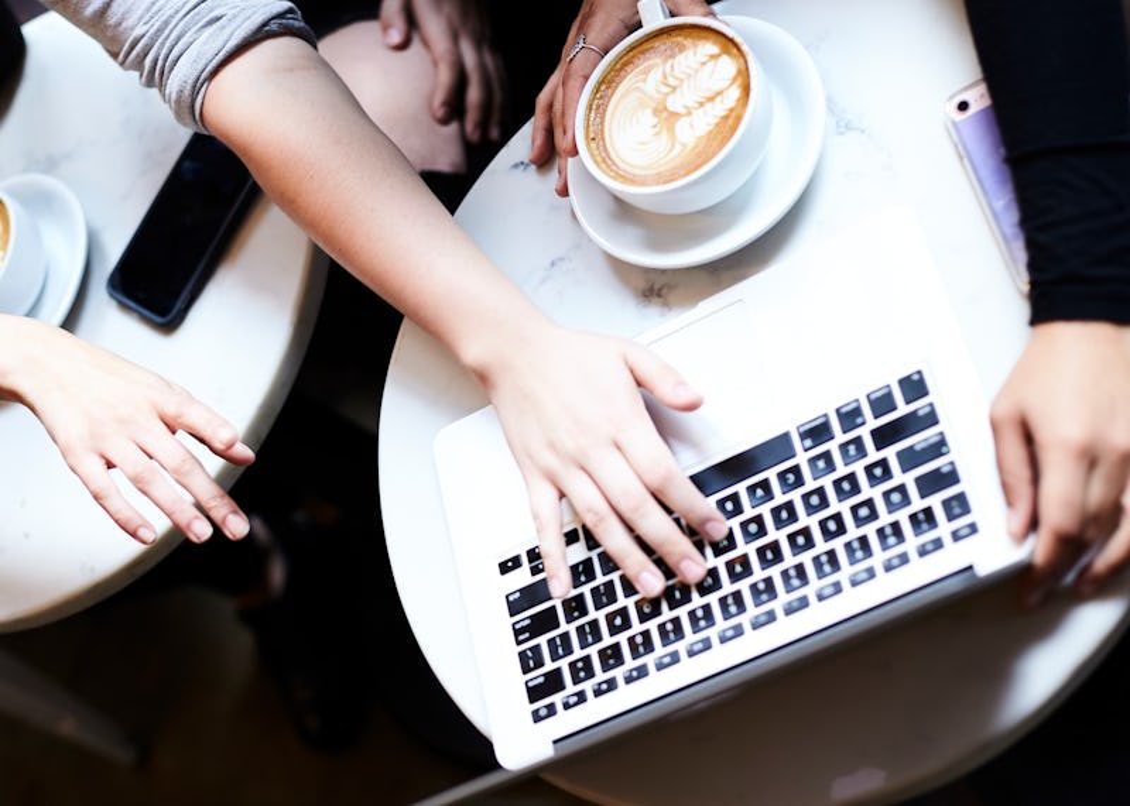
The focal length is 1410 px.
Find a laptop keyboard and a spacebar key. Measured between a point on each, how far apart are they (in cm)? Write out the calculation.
Laptop keyboard: at (766, 556), depth ≈ 78.3 cm
Spacebar key: at (745, 465), depth ≈ 79.7 cm
Difference in the image plane ≈ 5.1 cm
Depth difference = 79.7 − 78.3 = 1.4 cm
Distance = √(difference in the image plane² + depth difference²) = √(5.1² + 1.4²) = 5.3 cm
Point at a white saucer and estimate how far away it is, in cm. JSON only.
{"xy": [747, 199], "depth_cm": 84.4}
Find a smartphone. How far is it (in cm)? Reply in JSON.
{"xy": [988, 172], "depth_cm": 82.1}
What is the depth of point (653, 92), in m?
0.845
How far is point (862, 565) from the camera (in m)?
0.760
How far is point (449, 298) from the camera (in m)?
0.876
